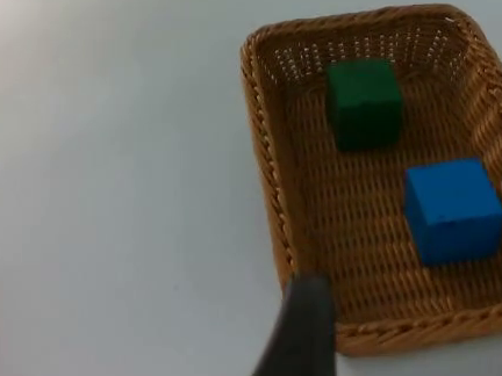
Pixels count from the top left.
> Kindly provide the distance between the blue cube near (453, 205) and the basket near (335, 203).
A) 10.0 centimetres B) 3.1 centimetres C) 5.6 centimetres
A
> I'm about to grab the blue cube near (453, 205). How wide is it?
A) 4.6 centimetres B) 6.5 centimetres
B
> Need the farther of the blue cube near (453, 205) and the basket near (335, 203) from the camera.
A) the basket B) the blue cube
A
